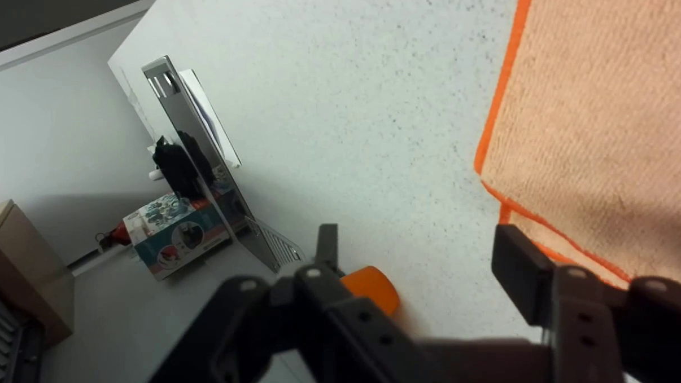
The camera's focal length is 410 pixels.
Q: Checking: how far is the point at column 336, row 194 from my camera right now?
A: It's 41.4 centimeters away.
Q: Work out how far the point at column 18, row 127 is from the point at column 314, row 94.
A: That's roughly 156.9 centimeters.
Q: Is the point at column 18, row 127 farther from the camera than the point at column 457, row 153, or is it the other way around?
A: The point at column 18, row 127, it's more distant.
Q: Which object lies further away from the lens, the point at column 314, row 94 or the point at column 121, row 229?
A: The point at column 121, row 229 is further away.
